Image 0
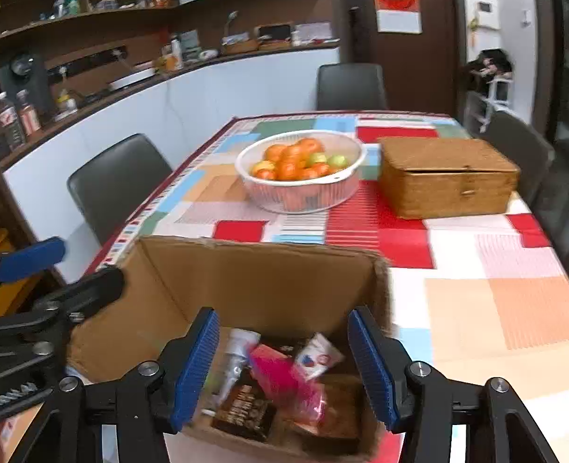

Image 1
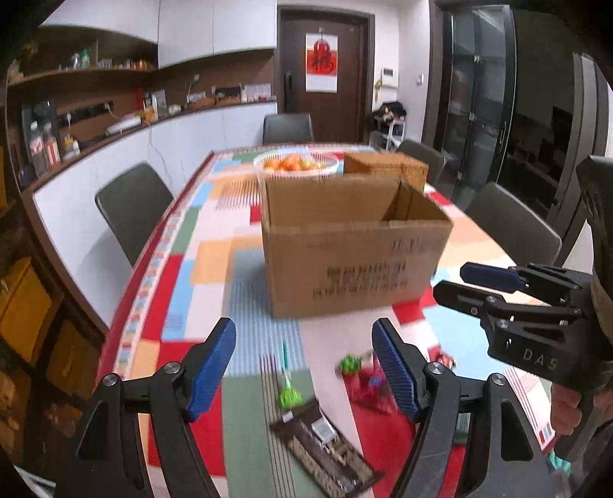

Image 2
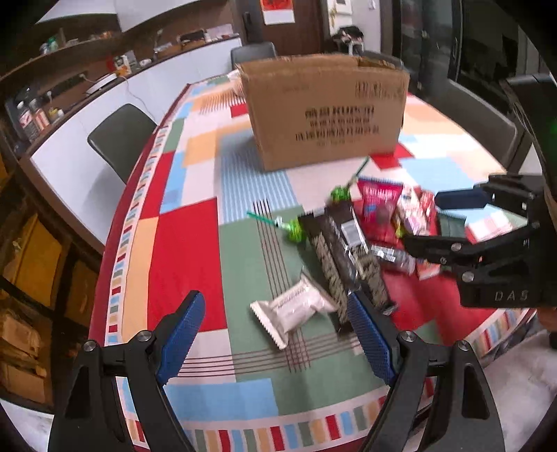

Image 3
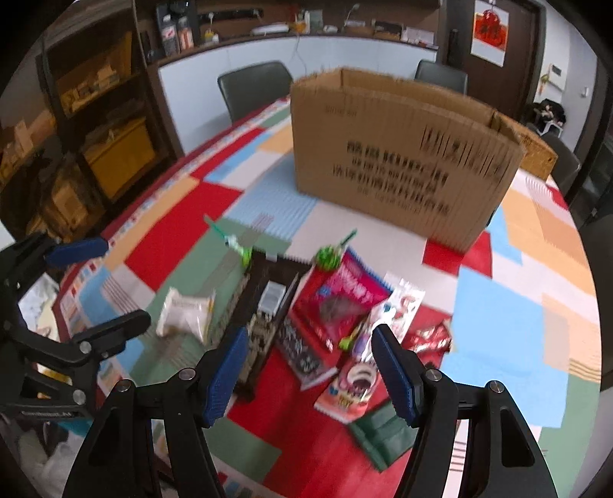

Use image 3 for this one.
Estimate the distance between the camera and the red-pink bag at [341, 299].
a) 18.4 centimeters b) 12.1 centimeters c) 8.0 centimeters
a

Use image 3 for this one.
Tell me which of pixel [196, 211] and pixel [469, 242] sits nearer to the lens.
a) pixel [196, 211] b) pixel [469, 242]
b

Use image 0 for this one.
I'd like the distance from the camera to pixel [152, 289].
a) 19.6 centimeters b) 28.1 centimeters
b

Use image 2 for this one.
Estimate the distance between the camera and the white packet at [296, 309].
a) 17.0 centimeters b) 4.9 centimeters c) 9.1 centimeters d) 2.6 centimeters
a

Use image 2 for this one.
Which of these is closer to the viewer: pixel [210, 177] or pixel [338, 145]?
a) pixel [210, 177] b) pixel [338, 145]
b

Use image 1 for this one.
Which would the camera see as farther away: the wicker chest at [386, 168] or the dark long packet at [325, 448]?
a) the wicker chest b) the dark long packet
a

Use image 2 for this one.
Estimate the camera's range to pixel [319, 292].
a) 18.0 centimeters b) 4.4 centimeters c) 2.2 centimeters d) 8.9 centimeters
a

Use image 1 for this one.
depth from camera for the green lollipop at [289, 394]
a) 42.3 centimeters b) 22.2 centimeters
b

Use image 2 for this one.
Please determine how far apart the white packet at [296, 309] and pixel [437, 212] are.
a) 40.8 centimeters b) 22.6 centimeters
b

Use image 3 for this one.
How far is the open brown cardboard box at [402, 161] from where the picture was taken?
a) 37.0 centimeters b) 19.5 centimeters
b

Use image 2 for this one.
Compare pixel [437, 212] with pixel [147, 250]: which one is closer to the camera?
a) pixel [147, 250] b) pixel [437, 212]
b

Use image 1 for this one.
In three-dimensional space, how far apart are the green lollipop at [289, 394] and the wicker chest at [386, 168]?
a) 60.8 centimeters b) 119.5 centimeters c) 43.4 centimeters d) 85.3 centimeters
a

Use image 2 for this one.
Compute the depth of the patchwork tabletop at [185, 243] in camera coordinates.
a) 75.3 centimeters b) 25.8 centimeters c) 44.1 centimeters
b

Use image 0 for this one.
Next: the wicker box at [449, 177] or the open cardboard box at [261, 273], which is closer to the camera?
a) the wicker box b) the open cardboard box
b

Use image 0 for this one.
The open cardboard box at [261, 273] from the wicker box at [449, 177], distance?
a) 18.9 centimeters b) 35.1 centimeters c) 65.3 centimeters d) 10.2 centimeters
b

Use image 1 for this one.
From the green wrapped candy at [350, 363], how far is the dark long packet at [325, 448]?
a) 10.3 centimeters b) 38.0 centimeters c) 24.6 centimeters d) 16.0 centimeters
a

